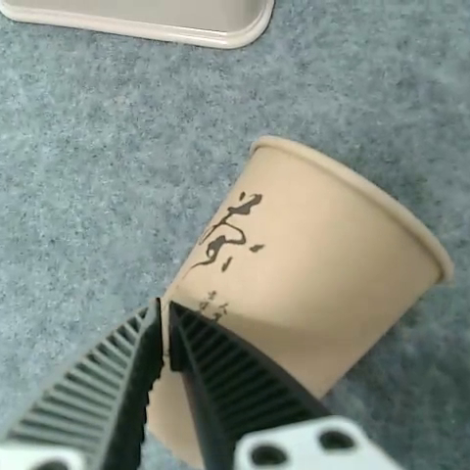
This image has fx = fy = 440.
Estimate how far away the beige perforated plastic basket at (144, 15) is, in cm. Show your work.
True size ≈ 11.8 cm
Edge pixels: (40, 24), (267, 24)
Size in the image = 267 − 40 = 227 px
Distance from the camera = focal length × true size / size in the image = 440 × 11.8 / 227 = 22.9 cm
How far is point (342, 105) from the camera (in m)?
0.198
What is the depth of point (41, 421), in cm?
8.3
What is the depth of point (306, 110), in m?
0.200
